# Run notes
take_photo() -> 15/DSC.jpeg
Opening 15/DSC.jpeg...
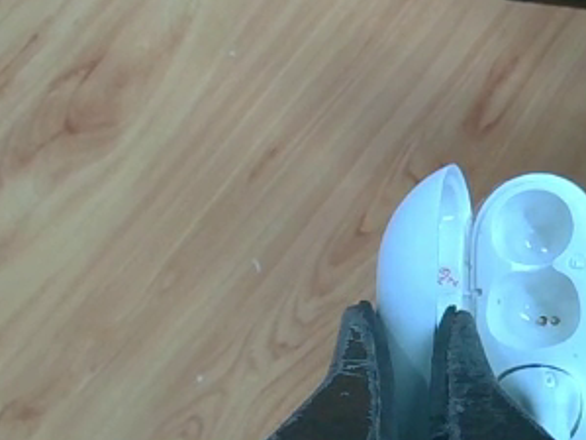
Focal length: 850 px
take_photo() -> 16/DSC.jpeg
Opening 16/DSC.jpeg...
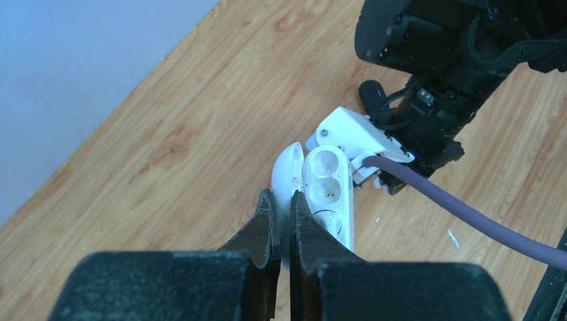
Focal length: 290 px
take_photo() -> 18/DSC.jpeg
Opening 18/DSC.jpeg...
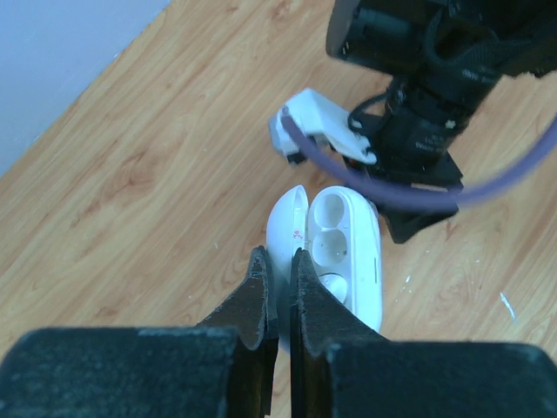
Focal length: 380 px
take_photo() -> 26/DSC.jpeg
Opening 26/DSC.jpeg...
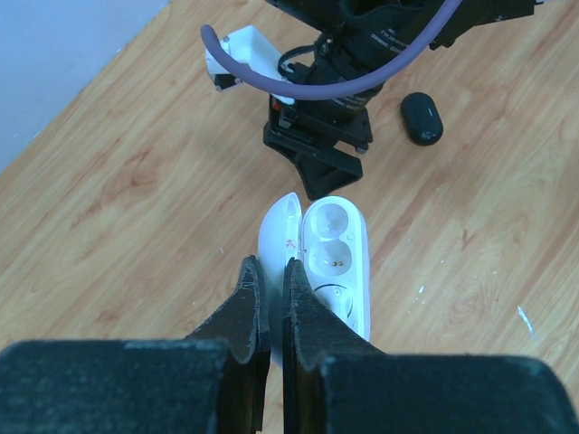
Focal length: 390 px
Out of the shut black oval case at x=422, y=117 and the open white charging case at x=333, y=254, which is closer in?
The open white charging case.

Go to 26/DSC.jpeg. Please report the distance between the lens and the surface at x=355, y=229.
138 millimetres.

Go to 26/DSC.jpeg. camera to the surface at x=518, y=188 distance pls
439 millimetres.

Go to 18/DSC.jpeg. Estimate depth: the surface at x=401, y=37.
218 millimetres.

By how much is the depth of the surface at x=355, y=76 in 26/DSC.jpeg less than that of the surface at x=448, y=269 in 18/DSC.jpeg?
104 millimetres.

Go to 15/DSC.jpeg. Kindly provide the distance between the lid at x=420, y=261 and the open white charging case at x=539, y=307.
24 millimetres.

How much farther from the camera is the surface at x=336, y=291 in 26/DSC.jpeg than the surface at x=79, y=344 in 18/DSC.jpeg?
94 millimetres.

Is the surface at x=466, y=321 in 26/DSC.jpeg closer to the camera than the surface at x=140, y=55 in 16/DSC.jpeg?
Yes.

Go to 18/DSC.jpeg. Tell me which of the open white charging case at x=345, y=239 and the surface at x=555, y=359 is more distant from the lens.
The surface at x=555, y=359.

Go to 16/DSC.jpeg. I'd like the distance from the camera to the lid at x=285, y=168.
141 millimetres.

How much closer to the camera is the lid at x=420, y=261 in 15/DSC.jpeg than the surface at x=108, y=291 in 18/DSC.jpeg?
304 millimetres.

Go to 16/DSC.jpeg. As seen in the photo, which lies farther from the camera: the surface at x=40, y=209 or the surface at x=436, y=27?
The surface at x=40, y=209.

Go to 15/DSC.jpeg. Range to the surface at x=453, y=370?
109 millimetres.

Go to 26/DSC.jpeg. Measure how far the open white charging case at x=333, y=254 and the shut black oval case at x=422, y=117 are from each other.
361 millimetres.

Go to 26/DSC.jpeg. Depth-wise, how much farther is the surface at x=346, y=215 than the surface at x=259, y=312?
46 millimetres.

